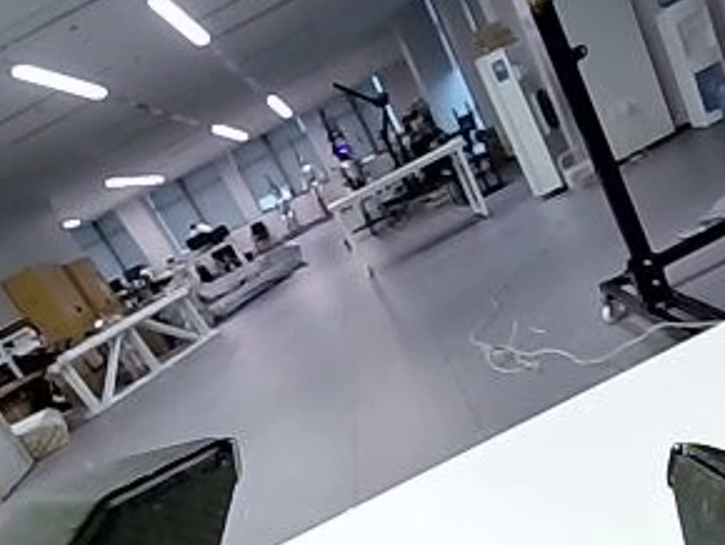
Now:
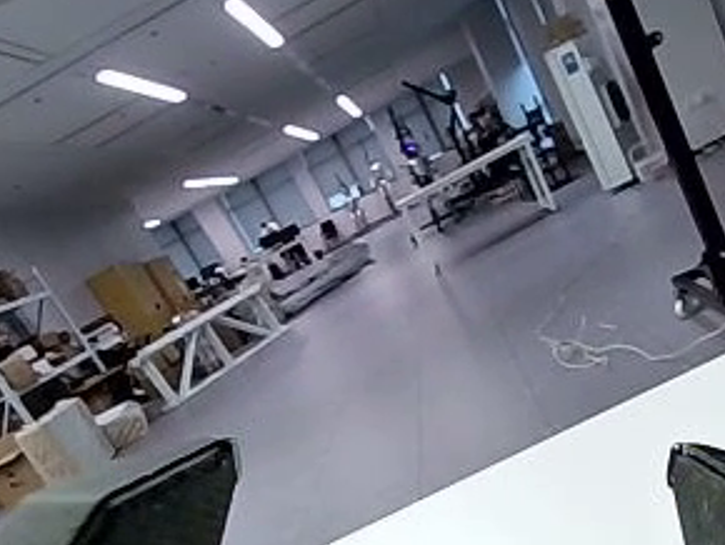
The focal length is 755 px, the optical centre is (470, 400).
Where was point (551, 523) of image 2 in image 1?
[475, 529]
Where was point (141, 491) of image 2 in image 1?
on the gripper
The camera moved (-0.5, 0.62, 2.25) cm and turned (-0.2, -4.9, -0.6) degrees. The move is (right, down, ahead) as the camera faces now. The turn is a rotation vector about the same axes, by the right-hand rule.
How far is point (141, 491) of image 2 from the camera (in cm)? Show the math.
Match in image 1: it moves with the camera, so can't triangulate
Depth by eye ≈ 7.5 cm
